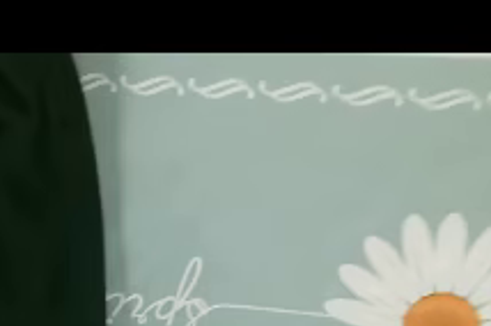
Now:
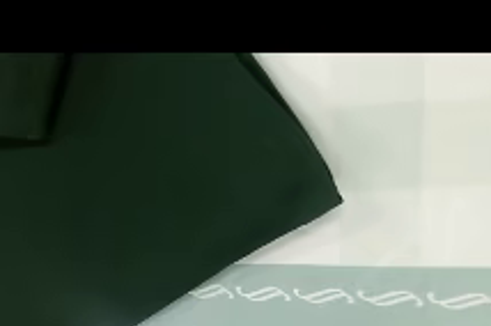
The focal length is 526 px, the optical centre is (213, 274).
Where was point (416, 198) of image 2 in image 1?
out of view
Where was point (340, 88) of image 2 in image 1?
out of view
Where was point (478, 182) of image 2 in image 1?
out of view
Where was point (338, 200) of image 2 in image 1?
out of view
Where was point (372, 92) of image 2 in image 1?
out of view
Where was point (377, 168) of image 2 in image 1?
out of view
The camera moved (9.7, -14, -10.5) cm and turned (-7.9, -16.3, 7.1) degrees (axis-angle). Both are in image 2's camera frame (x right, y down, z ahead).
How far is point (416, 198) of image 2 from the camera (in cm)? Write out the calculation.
Same point in image 1: out of view, so can't triangulate
Depth ≈ 25.9 cm
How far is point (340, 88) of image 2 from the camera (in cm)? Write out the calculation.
Same point in image 1: out of view, so can't triangulate
Depth ≈ 24.7 cm
